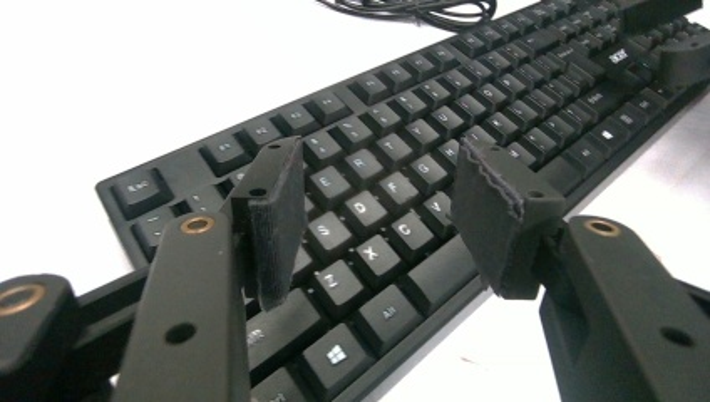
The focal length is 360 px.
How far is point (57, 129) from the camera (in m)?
0.181
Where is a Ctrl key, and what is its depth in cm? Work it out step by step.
Position in the image: (335, 359)
Opposite edges: (310, 381), (358, 341)
Size in pixels = sqrt((358 - 310)^2 + (381 - 341)^2) = 62 px
Real size: about 2.0 cm
Depth = focal length * real size / size in pixels = 360 * 2.0 / 62 = 11.6 cm
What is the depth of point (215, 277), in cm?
6.3
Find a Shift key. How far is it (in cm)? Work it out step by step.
Position in the image: (282, 330)
Opposite edges: (261, 313), (290, 354)
Size in pixels = sqrt((290 - 261)^2 + (354 - 313)^2) = 50 px
Real size: about 1.7 cm
Depth = focal length * real size / size in pixels = 360 * 1.7 / 50 = 12.2 cm
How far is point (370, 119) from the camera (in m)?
0.184
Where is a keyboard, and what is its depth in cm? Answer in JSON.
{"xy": [511, 87], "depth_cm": 21.1}
